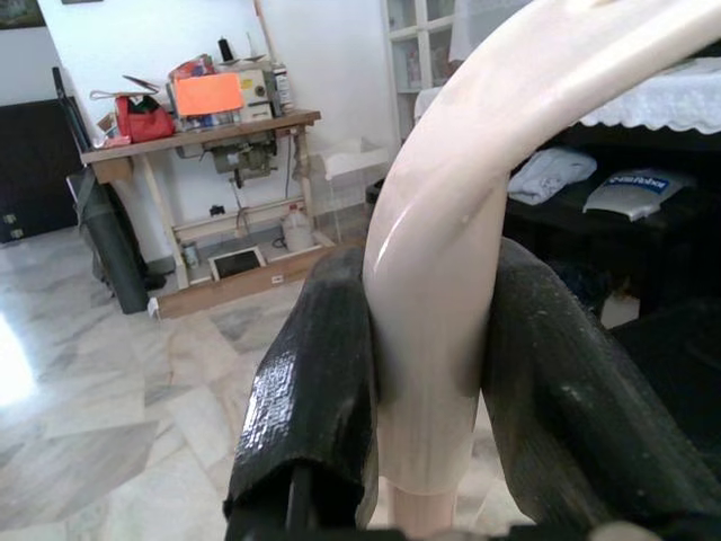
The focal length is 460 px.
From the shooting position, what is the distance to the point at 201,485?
43.09 inches

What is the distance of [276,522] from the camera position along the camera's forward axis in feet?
0.28

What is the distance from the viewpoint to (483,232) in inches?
2.49

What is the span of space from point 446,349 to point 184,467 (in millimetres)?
1277

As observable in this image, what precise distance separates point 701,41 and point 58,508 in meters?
1.43

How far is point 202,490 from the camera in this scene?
108.1 cm

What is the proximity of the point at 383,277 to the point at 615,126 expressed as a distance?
135.7cm

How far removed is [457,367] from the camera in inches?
2.97

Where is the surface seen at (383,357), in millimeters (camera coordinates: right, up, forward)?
(4, -16, 76)

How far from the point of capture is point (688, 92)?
1.02 metres

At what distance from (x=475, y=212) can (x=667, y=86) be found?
1266 mm

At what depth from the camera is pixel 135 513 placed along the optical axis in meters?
1.05

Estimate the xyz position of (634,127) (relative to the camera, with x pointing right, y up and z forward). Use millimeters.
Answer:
(695, 346, 1155)

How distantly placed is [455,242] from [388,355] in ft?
0.08

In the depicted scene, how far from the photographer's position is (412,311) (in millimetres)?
68

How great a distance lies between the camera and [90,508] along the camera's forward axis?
107.8cm

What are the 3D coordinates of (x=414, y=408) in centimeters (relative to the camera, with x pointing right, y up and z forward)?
(1.0, -2.6, 8.3)
